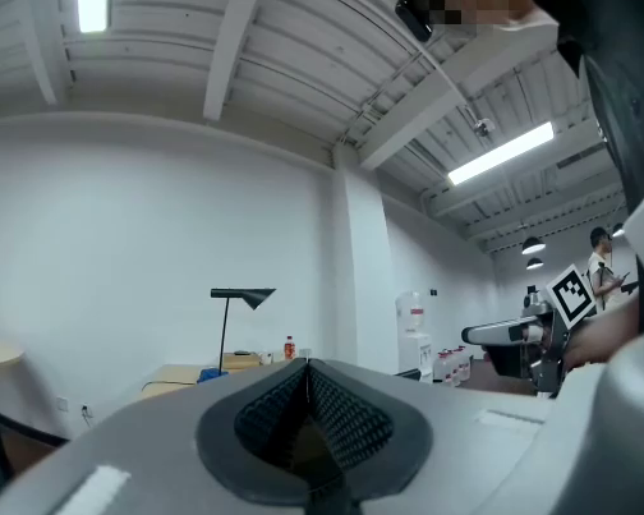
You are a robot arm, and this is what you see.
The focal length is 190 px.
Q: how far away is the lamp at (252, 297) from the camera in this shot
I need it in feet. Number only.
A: 2.8
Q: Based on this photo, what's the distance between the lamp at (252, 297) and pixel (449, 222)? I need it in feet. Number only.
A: 13.9
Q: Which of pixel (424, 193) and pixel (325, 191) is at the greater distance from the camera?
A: pixel (424, 193)
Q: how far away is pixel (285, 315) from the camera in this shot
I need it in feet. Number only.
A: 4.8
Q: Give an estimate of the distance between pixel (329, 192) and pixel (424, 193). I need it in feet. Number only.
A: 6.8
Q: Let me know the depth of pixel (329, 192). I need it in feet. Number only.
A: 6.7
